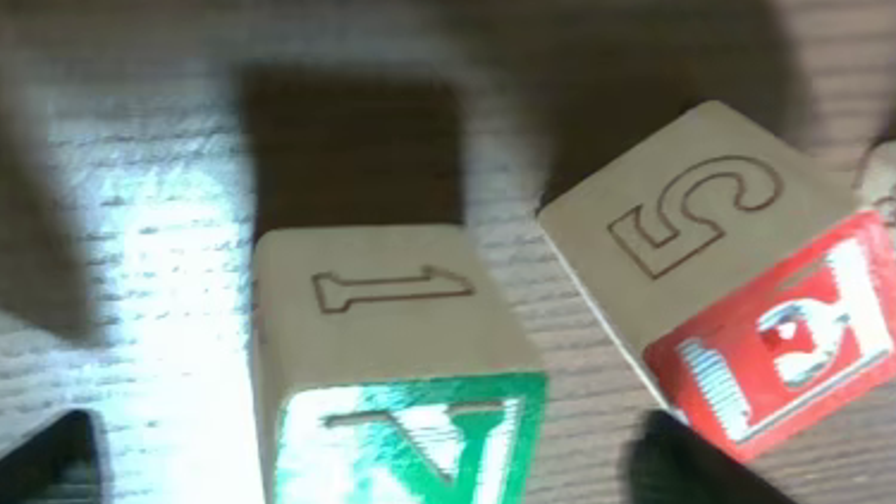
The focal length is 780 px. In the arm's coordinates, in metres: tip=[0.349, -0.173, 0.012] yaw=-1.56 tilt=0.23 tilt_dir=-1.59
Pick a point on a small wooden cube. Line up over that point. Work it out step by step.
Small wooden cube: pixel (397, 371)
Going straight down, the gripper lands at: (351, 456)
Error right in the image ≈ 0.002 m
Error up in the image ≈ 0.020 m
Image right, in the arm's axes = (cos(yaw), sin(yaw)) = (cos(-1.56), sin(-1.56)) = (0.011, -1.000)
Image up, in the arm's axes = (-sin(yaw), cos(yaw)) = (1.000, 0.011)
Move = error right × image right + error up × image up = 0.002 × (0.011, -1.000) + 0.020 × (1.000, 0.011) = (0.020, -0.002) m
Goal = tip + move = (0.349, -0.173) + (0.020, -0.002) = (0.369, -0.175) m
Length of the move = √(0.020² + (-0.002)²) = 0.02010 m
Lined up already (within 0.02 m)? 0.02010 ≥ 0.02, so no
